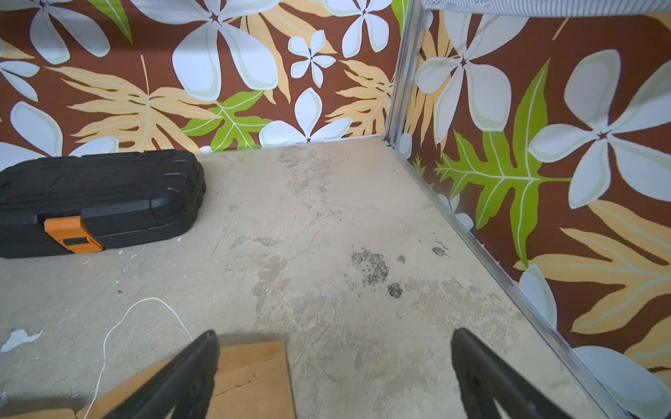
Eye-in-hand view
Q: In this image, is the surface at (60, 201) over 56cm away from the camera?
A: No
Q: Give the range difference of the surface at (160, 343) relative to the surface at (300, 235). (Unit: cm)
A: -11.8
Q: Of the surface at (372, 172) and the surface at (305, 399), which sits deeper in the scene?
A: surface at (372, 172)
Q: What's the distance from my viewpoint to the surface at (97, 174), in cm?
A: 33.0
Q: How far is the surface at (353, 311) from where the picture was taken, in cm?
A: 27.7
